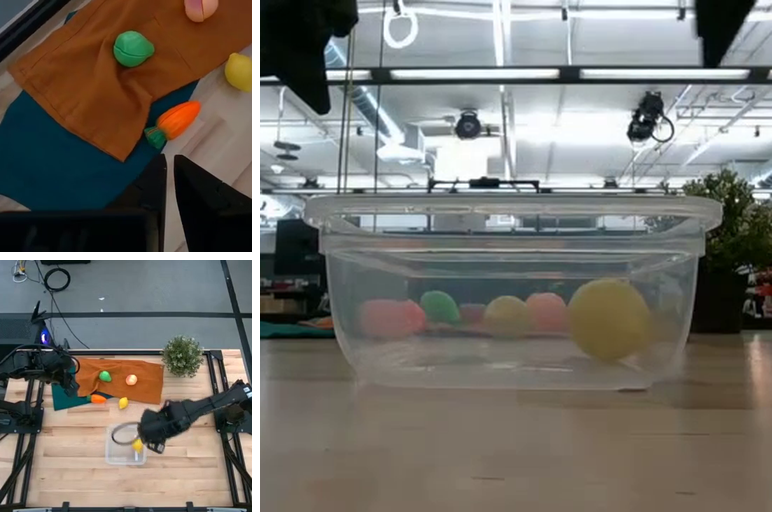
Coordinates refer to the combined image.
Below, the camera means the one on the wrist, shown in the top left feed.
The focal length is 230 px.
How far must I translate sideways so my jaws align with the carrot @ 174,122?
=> Right by 2.2 cm.
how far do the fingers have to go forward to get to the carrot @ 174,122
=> 20.1 cm.
